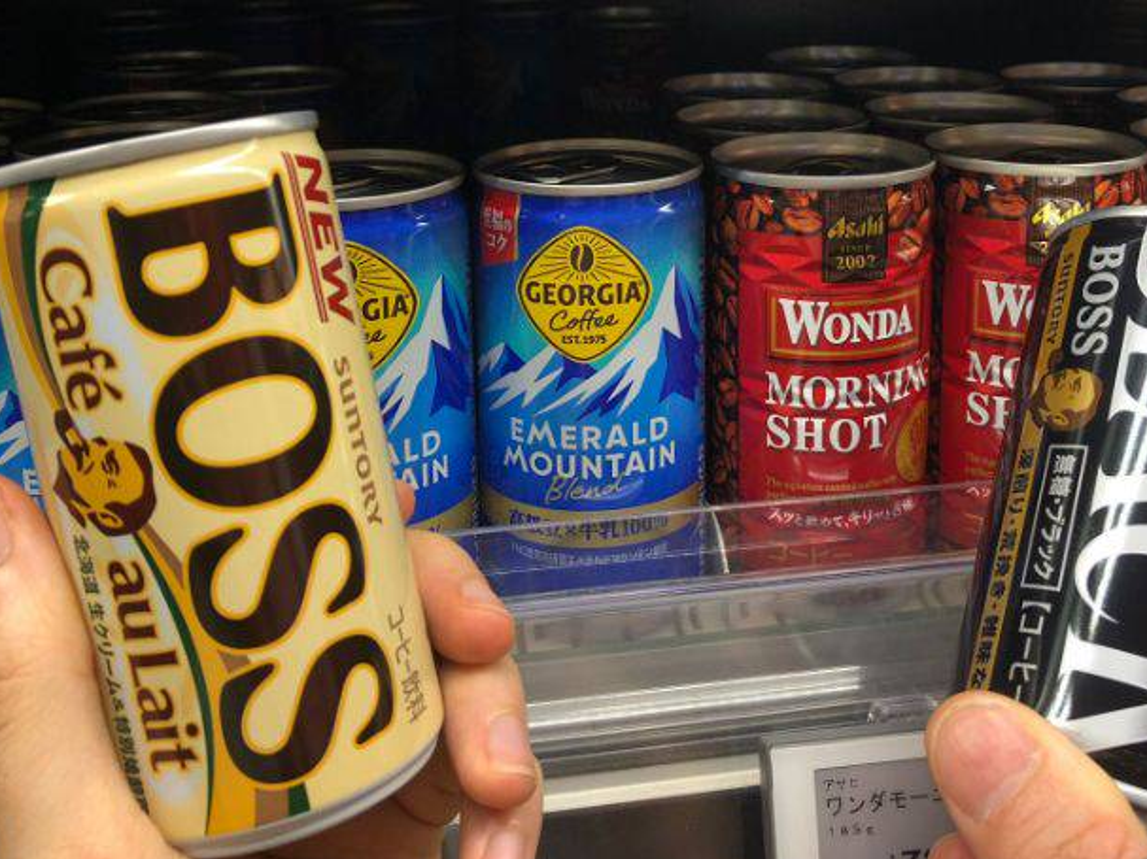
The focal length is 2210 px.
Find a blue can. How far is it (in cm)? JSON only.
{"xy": [590, 340], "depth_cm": 49.4}
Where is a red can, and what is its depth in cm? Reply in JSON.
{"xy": [822, 323], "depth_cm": 50.3}
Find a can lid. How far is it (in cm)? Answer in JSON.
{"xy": [1038, 150], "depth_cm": 55.4}
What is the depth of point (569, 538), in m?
0.506
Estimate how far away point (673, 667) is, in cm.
48.7
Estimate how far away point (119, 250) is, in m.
0.378
